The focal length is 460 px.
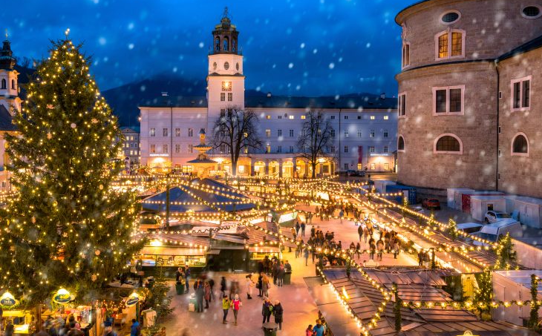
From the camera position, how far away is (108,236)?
1432cm

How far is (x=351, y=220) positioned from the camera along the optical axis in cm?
3610

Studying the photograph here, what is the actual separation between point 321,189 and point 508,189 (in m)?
13.4

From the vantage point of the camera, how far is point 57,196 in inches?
524

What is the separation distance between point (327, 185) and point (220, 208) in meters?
15.4

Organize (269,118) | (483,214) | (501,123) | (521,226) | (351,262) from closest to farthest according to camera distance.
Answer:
(351,262)
(521,226)
(483,214)
(501,123)
(269,118)

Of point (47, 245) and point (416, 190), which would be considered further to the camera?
point (416, 190)

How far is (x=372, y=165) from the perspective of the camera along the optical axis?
2890 inches

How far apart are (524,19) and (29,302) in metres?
37.7

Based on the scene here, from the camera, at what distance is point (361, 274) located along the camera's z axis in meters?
15.2

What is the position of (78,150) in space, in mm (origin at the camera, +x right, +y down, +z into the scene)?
(-5773, -510, 13447)

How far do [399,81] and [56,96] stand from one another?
35569 millimetres

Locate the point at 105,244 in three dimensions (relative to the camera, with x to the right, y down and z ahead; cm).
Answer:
(-524, 240, 1430)

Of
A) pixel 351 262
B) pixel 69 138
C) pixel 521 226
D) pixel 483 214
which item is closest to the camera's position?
pixel 69 138

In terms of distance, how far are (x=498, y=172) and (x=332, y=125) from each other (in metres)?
37.1

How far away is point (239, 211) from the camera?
24.4 metres

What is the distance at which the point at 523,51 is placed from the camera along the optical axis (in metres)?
32.5

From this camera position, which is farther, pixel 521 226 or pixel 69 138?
pixel 521 226

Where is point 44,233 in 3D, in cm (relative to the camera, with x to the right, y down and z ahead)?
(-670, 193, 1329)

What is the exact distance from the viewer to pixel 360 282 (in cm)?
1441

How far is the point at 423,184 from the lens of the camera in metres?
39.5

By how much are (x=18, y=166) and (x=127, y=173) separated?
4046 centimetres
